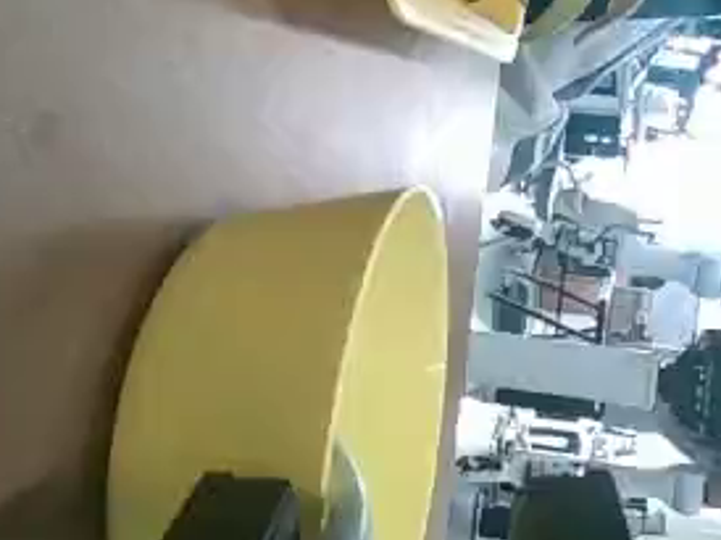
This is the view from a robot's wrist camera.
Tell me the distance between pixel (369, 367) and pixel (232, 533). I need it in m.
around 0.142 m
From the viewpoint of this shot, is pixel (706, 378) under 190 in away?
yes
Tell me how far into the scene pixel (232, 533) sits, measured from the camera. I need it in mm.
around 136 mm
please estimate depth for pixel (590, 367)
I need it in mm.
around 2244 mm
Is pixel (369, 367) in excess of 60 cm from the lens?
no
